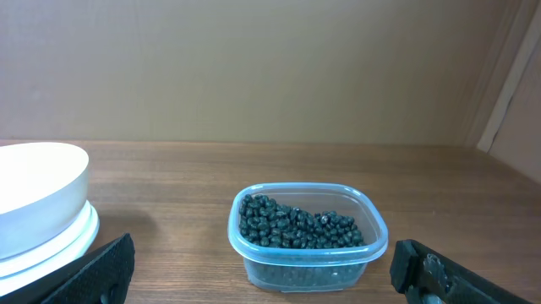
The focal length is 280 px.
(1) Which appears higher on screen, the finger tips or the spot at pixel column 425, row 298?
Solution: The finger tips.
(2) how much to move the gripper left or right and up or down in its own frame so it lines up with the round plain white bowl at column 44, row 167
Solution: 0.295 m left, then 0.096 m down.
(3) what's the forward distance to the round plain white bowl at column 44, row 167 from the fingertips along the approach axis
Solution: 0.241 m.
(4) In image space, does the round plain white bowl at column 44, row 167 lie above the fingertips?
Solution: Yes.
